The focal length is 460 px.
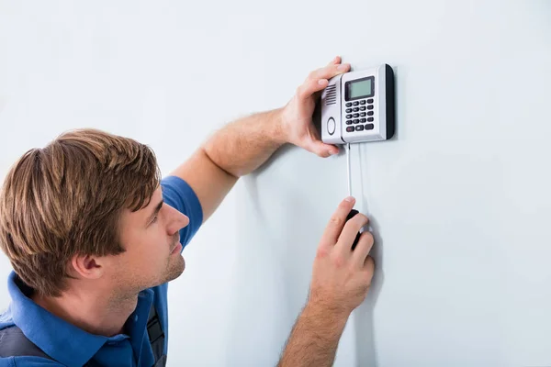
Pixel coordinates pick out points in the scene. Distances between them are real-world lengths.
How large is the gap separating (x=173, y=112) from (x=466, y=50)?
74 cm

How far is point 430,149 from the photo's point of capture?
0.72m

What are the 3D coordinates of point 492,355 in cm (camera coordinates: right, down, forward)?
(32, 26, 68)

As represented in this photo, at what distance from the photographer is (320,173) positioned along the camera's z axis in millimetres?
877

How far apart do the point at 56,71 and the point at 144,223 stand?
939mm

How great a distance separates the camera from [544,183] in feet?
2.03

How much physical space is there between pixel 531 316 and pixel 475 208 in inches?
6.5

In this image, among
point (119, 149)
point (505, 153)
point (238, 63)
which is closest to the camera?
point (505, 153)

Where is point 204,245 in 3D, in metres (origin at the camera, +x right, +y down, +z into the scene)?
(-0.18, 0.16, 1.15)

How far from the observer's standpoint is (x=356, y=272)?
0.78 meters

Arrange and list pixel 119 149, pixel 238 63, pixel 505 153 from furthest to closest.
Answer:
pixel 238 63 > pixel 119 149 > pixel 505 153

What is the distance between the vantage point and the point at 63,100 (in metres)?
1.51

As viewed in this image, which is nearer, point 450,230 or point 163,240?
point 450,230

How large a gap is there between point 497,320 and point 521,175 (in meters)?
0.22

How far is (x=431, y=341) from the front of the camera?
745 millimetres

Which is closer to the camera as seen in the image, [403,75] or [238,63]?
[403,75]

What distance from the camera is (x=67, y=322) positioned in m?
0.85

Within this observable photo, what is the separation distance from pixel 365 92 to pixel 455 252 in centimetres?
29

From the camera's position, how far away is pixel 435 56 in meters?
0.71

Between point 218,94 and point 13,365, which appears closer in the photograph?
point 13,365

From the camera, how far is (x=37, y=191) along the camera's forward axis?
31.7 inches

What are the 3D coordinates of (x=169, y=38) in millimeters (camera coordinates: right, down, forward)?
(-270, -368, 1159)

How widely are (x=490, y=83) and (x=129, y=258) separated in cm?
67
